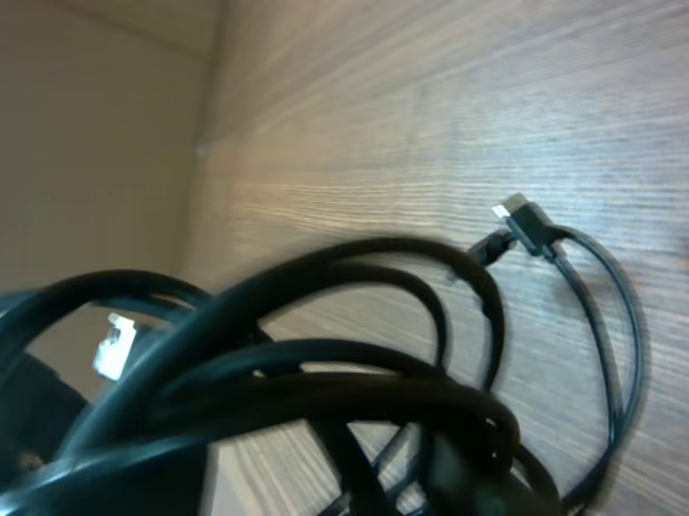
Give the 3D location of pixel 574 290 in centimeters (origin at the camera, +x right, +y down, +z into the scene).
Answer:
(9.1, 1.3, 18.8)

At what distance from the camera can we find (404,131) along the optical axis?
0.30 m

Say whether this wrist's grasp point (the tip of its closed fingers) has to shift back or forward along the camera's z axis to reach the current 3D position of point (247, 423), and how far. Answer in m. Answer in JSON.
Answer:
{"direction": "back", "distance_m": 0.018}

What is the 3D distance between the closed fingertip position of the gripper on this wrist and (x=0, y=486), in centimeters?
9.2

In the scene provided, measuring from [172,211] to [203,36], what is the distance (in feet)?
1.01

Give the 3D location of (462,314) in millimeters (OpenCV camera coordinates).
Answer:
(59, 28, 236)

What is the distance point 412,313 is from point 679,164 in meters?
0.14

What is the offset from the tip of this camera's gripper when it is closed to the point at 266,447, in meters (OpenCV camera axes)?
(-0.065, 0.133, 0.313)

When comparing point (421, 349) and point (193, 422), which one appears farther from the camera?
point (421, 349)

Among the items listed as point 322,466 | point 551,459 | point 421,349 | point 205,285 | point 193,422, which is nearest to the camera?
point 193,422

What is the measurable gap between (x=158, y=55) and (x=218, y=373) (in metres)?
0.83

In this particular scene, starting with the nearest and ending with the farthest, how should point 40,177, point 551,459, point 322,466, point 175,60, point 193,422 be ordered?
point 193,422
point 551,459
point 322,466
point 40,177
point 175,60

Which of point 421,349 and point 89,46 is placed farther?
point 89,46

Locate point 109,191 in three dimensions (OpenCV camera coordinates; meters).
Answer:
(-0.392, -0.111, 0.754)

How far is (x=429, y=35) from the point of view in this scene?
28.9cm

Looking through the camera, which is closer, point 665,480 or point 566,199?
point 665,480

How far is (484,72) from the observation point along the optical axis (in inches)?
9.69

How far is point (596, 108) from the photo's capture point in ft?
0.63

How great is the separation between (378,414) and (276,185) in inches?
15.90

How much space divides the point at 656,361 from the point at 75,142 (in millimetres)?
805

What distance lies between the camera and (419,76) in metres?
0.29

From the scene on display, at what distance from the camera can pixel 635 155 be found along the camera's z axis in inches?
6.92

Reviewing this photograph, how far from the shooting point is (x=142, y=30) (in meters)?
0.75

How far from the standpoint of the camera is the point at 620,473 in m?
0.17

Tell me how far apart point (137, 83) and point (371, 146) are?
0.60 m

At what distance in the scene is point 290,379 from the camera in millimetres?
83

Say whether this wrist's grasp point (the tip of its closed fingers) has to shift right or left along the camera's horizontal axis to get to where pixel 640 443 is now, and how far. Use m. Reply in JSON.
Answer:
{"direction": "right", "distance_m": 0.105}
